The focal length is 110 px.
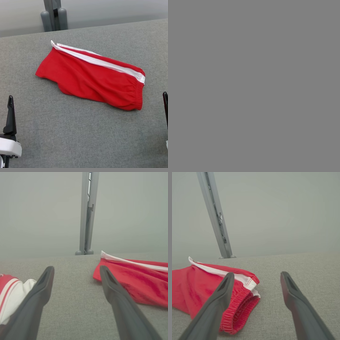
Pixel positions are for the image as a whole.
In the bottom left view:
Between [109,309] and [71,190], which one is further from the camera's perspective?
[71,190]

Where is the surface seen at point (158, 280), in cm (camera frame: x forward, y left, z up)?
(24.3, -15.9, -5.3)

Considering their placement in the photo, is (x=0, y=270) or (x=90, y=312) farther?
(x=0, y=270)

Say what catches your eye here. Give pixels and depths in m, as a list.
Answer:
- garment [163, 283]: 0.237 m

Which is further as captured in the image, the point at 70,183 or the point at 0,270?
the point at 70,183

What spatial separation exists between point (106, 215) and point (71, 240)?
0.237 metres

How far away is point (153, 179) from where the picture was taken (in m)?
0.579

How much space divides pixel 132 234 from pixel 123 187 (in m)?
0.275

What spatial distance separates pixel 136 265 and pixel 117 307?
0.879 feet

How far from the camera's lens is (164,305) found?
0.705 ft

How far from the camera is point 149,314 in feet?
0.710

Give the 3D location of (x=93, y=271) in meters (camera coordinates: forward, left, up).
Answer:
(0.299, -0.026, -0.041)

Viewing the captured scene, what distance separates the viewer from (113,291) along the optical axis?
7.7 cm

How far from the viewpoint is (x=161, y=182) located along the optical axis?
1.939 ft

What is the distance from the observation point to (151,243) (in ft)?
2.545

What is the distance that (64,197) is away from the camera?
554 mm

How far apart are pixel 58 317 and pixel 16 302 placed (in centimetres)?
7.9

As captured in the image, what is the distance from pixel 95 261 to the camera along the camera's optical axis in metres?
0.386
